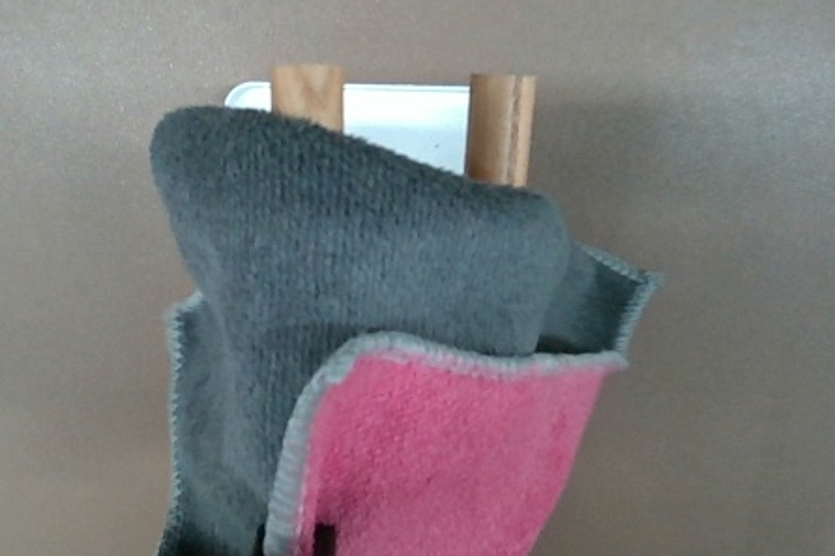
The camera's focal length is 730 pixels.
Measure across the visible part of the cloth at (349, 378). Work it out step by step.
True span ≈ 10.6 cm
Edge pixels: (172, 358), (592, 407)
Span in pixels = √((592 − 172)² + (407 − 358)²) = 423 px
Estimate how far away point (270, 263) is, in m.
0.14
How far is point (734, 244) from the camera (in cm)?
27.8
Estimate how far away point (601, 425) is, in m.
0.30
